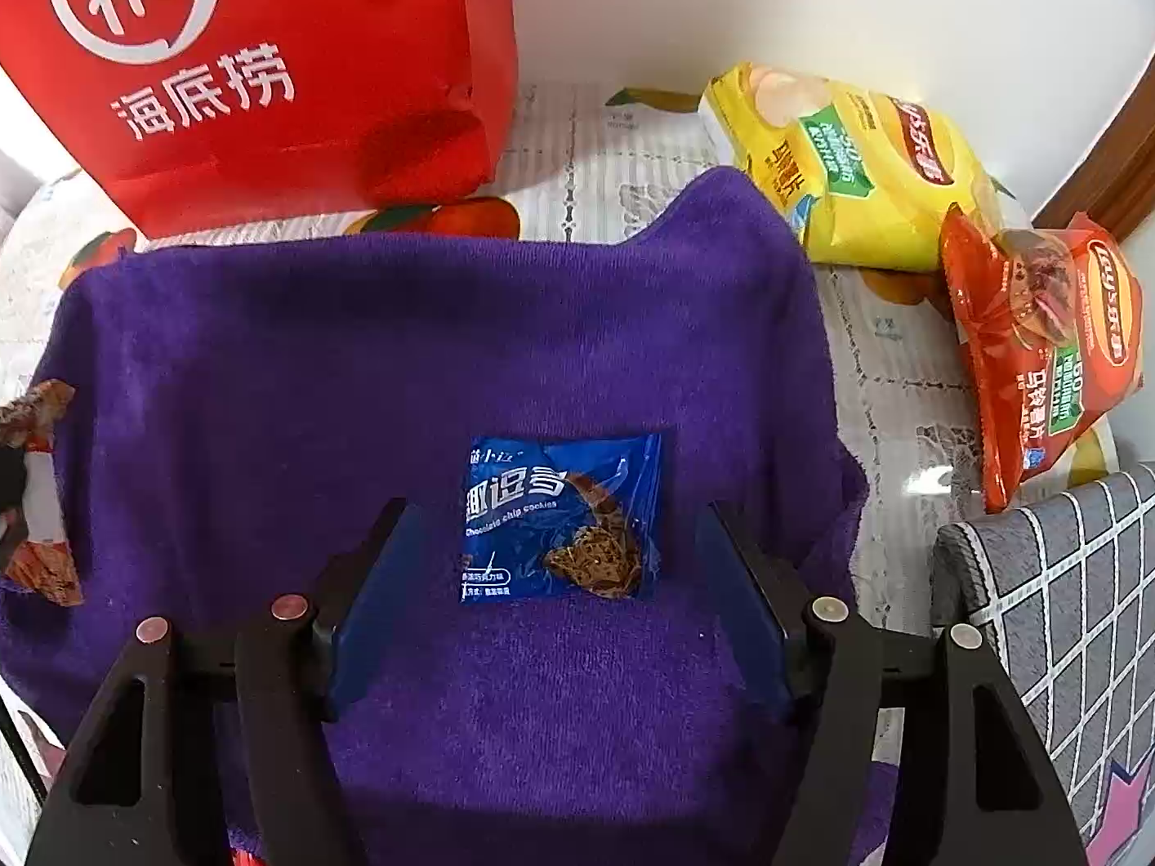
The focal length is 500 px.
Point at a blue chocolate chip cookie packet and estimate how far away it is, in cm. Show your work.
Location: (560, 516)
Edges: (466, 520), (655, 516)
Span in pixels = sqrt((655 - 466)**2 + (520 - 516)**2) = 189 px
True span ~ 5.6 cm
Distance from the camera = focal length * true span / span in pixels = 500 * 5.6 / 189 = 14.8 cm
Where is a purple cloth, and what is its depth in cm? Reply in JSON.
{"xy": [261, 395], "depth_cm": 16.7}
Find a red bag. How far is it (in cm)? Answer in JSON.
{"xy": [243, 19], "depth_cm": 10.6}
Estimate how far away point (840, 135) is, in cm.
16.6
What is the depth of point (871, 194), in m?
0.165
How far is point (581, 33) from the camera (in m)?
0.230
